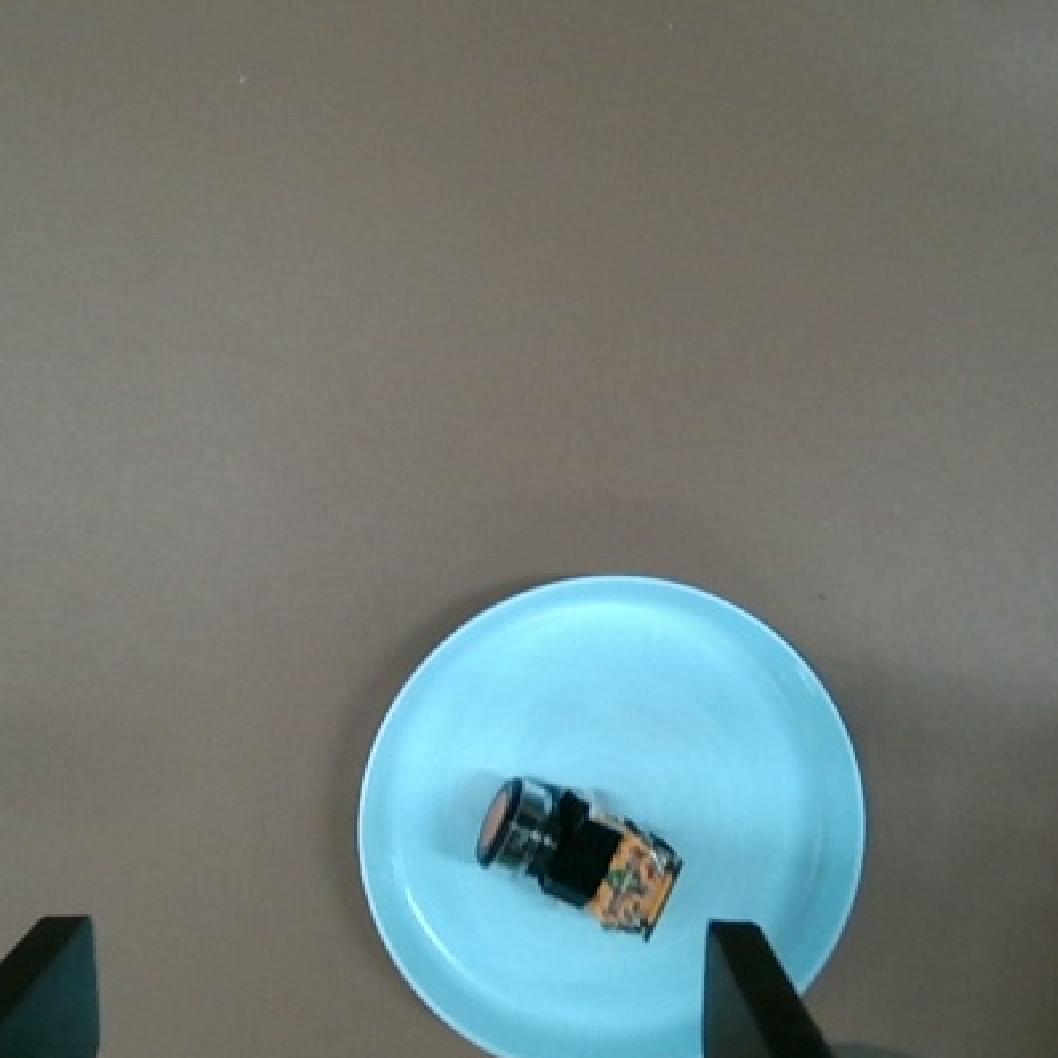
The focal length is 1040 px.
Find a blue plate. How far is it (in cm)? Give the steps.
Position in the image: (624, 688)
Opposite edges: (402, 974), (814, 675)
Size in the image = √((814 − 402)² + (974 − 675)²) = 509 px
Physical size ≈ 18.7 cm
Depth = focal length × physical size / size in the image = 1040 × 18.7 / 509 = 38.2 cm
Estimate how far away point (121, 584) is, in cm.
38.7
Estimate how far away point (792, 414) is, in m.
0.40
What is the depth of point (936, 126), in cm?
39.4
